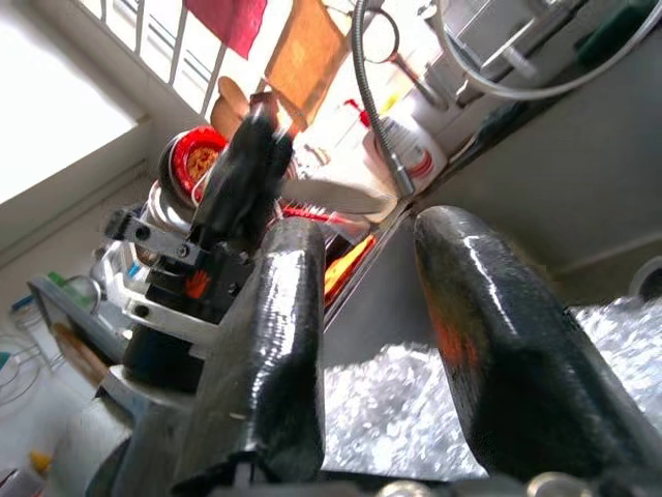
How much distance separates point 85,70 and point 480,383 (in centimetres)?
125.4

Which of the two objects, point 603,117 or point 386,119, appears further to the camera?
point 386,119

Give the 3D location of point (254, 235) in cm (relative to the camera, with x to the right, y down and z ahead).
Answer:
(-3.9, -0.2, 21.5)

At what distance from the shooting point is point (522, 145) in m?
0.51

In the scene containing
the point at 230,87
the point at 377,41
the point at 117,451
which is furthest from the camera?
the point at 230,87

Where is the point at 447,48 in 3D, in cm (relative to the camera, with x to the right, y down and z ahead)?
(14.2, -23.1, 50.0)

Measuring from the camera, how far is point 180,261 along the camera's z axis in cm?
18.6

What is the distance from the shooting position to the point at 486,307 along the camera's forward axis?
62mm

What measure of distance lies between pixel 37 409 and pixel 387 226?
0.94 m

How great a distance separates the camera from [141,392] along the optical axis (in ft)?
0.58

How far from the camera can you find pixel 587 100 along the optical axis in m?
0.44

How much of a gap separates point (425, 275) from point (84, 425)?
171mm

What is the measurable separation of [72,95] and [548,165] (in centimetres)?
105.9

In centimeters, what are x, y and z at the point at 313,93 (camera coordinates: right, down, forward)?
(-2.9, -25.8, 73.4)

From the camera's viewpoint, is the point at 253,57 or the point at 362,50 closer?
the point at 362,50

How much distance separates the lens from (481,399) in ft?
0.20

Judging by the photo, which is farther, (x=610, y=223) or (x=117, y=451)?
(x=610, y=223)

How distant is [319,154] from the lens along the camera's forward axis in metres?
0.75

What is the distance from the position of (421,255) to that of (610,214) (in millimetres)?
515

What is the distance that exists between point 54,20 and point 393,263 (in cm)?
107.2

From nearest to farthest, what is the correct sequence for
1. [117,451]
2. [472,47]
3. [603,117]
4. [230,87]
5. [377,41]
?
[117,451] → [603,117] → [472,47] → [377,41] → [230,87]

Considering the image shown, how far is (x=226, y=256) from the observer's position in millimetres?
197

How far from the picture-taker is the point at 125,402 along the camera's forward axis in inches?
6.99
